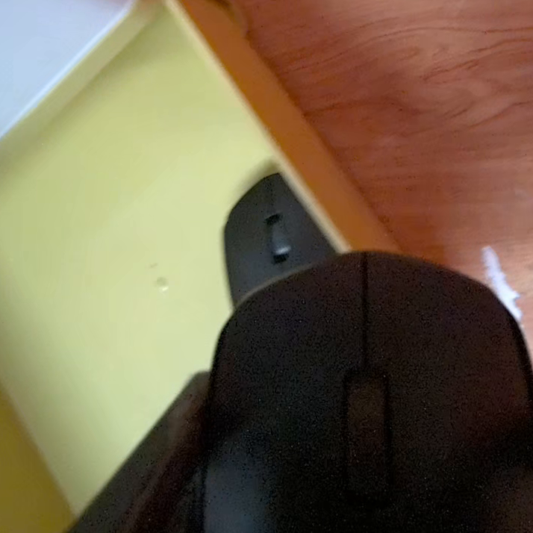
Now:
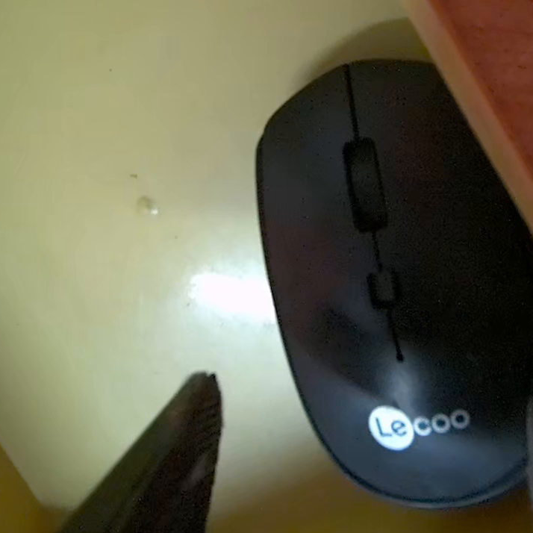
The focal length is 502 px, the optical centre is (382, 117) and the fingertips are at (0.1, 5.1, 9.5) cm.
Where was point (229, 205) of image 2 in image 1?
[208, 270]
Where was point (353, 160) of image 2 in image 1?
[271, 226]
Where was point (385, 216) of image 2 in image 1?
[289, 255]
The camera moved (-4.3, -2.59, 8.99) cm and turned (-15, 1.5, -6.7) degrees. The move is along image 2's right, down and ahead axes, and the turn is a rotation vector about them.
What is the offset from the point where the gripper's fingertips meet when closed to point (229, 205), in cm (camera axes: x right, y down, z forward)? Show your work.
Same point in image 1: (208, 270)
Lens distortion: small, but non-square pixels can throw off triangulation
Depth ≈ 13.9 cm
Right of the camera = (x − centre x) × depth / focal length = (229 − 382) × 13.9 / 502 = -4.2 cm
Down from the camera = (y − centre y) × depth / focal length = (205 − 117) × 13.9 / 502 = 2.4 cm
From the fingertips = (right, down, depth) − fingertips = (-4.2, 2.4, 13.9) − (0.1, 5.1, 9.5) = (-4.3, -2.7, 4.4) cm
Between the fingers? no
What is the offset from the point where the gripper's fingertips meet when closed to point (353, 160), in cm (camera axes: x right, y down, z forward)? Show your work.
Same point in image 1: (271, 226)
Lens distortion: small
Without the rotation = (271, 226) rotated by (15, -1.5, 6.7) degrees = (255, 79)
Shift in x = 255 − 353 = -98 px
Pixels from centre = 255 − 382 = -127 px
Depth = (focal length × move right − pixels from centre × move ahead) / shift = (502 × (-4.3) − (-127) × 8.99) / (-98) = (-2158.6 − (-1141.73)) / (-98) = -1016.87 / (-98) = 10.4 cm
Right of the camera = (x − centre x) × depth / focal length = (353 − 382) × 10.4 / 502 = -0.6 cm
Down from the camera = (y − centre y) × depth / focal length = (160 − 117) × 10.4 / 502 = 0.9 cm
From the fingertips = (right, down, depth) − fingertips = (-0.6, 0.9, 10.4) − (0.1, 5.1, 9.5) = (-0.7, -4.2, 0.9) cm
Between the fingers? no
